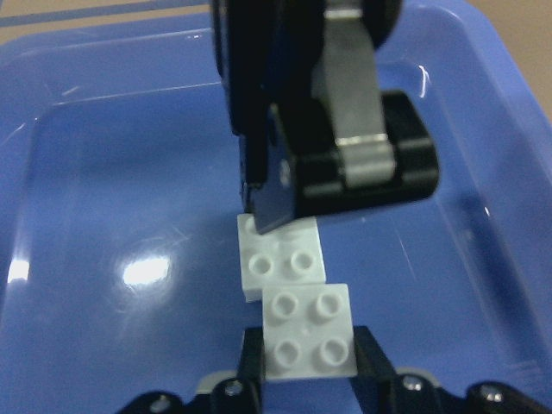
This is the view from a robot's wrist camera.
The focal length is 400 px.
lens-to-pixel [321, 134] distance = 0.069 m
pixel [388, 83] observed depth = 0.221 m
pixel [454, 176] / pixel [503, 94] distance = 0.041 m
